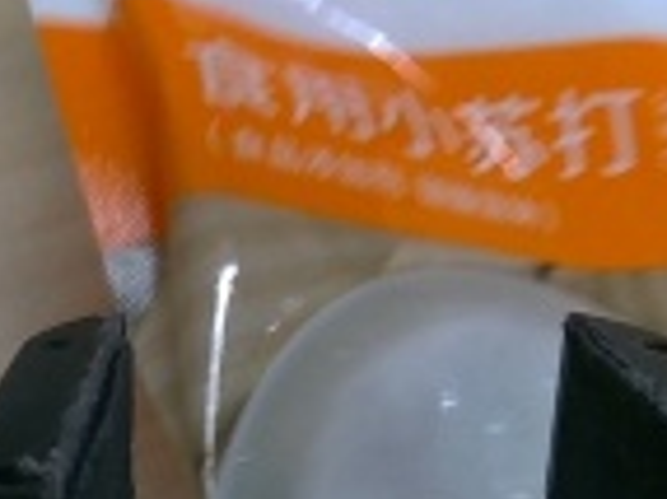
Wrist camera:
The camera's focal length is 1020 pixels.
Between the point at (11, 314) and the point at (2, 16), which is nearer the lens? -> Pretty sure it's the point at (11, 314).
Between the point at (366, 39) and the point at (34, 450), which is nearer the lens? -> Pretty sure it's the point at (34, 450).
